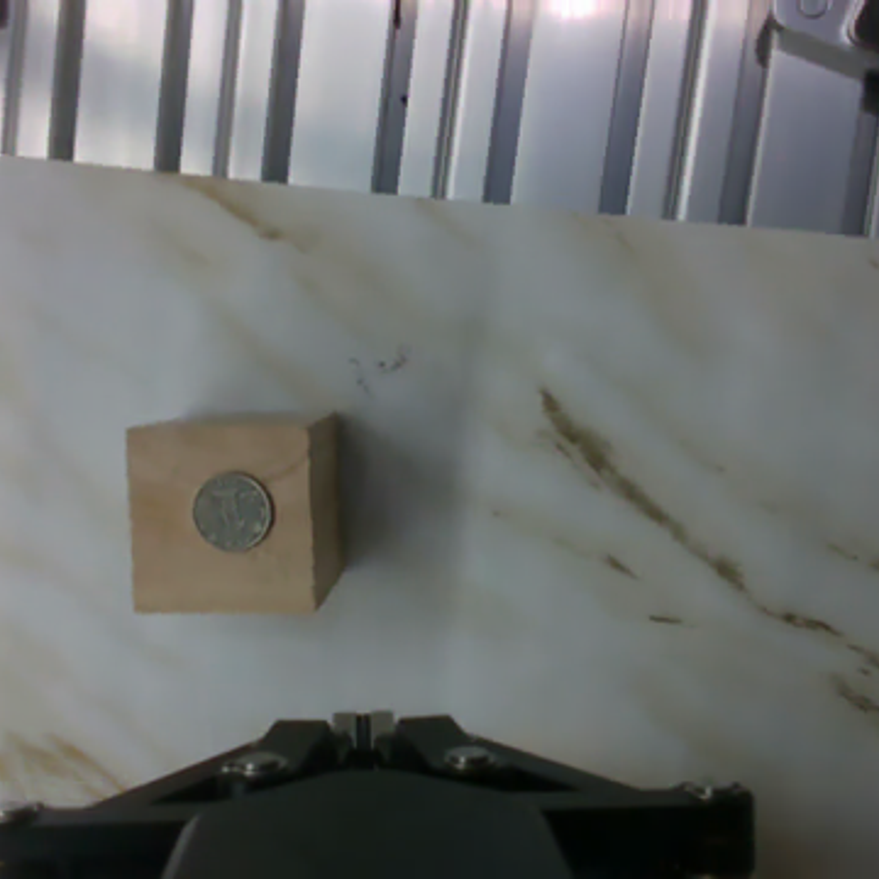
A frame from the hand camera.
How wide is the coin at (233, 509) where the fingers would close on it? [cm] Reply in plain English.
Around 2.5 cm across.
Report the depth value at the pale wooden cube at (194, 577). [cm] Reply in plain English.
I'd estimate 34.6 cm.
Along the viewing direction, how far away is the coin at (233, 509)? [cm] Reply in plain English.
It's 34.1 cm away.
